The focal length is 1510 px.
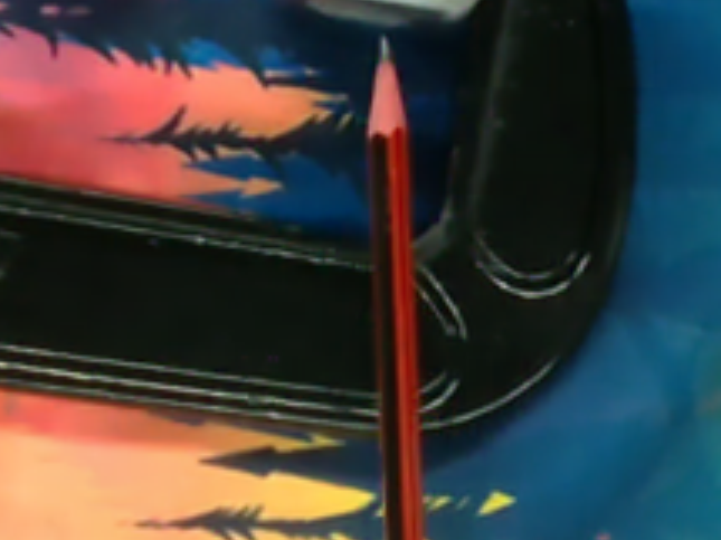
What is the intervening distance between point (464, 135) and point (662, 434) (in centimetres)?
8.1

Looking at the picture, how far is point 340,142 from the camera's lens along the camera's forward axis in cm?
34.1

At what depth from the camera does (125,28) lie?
1.111ft

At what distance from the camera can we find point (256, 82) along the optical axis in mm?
341

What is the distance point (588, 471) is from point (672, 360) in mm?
31

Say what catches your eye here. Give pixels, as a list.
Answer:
- pencil (397, 360)

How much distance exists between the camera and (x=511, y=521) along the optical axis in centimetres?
33.8

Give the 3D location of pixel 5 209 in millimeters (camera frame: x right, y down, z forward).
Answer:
(-76, -13, 328)

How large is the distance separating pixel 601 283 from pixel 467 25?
0.214 feet

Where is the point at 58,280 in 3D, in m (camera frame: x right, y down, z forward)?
(-0.065, 0.002, 0.329)

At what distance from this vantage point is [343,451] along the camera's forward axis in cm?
34.1

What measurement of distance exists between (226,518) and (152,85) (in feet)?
0.321

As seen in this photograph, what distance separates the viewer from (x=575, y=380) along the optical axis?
0.336 metres

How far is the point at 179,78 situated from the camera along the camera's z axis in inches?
13.38

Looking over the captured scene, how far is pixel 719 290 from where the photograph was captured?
33.2 cm
